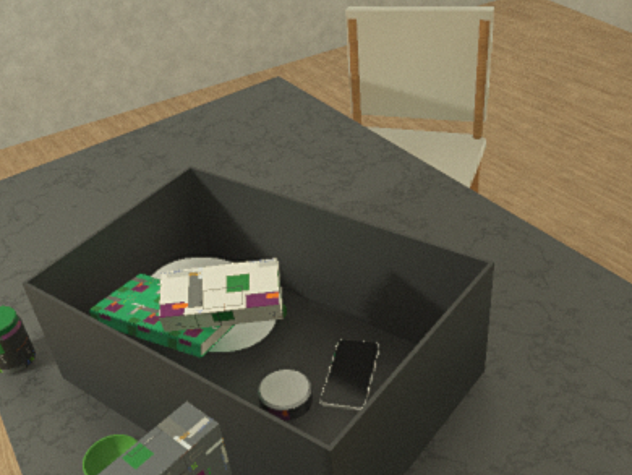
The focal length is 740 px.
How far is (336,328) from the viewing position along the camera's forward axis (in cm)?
131.3

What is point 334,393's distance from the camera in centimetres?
117.8

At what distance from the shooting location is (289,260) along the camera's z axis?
135.2 centimetres

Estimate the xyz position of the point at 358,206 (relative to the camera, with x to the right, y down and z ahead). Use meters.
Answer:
(0.088, -0.064, 1.623)

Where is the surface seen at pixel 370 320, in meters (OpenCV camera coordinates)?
(0.092, 0.145, 1.305)

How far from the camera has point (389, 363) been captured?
4.046ft

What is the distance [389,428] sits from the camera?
95.5 cm

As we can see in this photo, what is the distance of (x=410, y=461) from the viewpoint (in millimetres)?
1060

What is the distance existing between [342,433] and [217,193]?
64.5cm

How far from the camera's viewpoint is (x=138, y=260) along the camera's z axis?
1.336 metres

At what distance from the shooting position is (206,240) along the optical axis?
148.0cm

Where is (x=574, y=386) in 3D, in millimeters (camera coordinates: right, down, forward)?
(391, 230, 1171)

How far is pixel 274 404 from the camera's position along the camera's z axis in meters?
1.131
